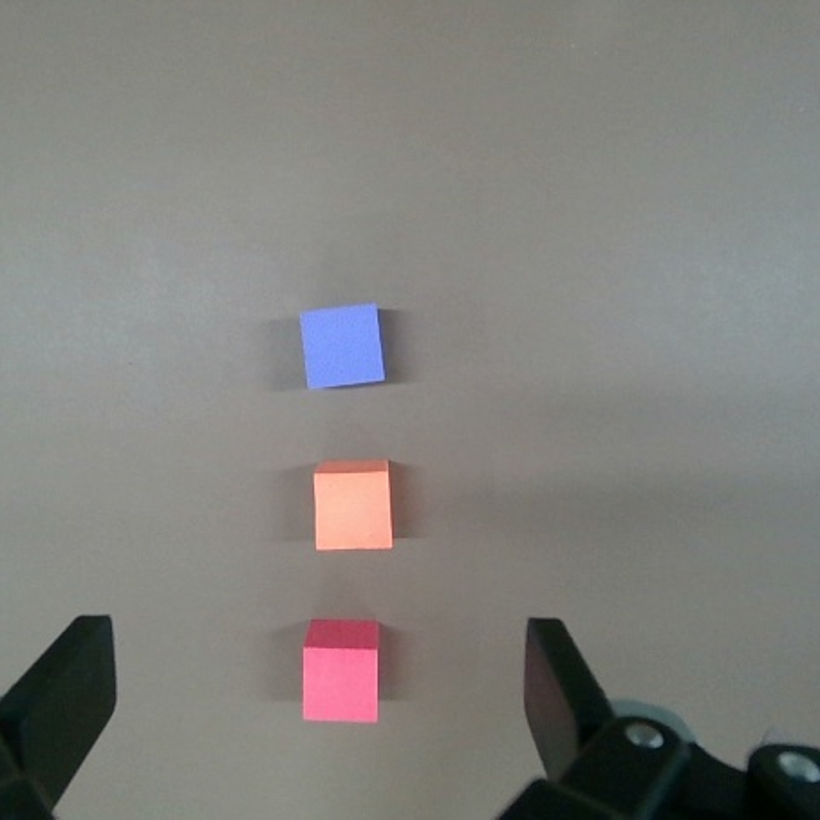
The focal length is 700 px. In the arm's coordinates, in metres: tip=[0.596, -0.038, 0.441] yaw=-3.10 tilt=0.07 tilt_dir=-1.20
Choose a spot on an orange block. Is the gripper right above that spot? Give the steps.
Orange block: at (351, 490)
Spot straight below the gripper: (363, 452)
Error right in the image: about -0.009 m
Error up in the image: about -0.023 m
Image right, in the arm's axes = (cos(yaw), sin(yaw)) = (cos(-3.10), sin(-3.10)) = (-0.999, -0.042)
Image up, in the arm's axes = (-sin(yaw), cos(yaw)) = (0.042, -0.999)
Move = error right * image right + error up * image up = -0.009 * (-0.999, -0.042) + (-0.023) * (0.042, -0.999) = (0.008, 0.023) m
Target = tip + move = (0.596, -0.038) + (0.008, 0.023) = (0.604, -0.015) m
Length of the move = sqrt(0.008^2 + 0.023^2) = 0.024 m
Lined up (within 0.02 m)? 0.024 >= 0.02, so no
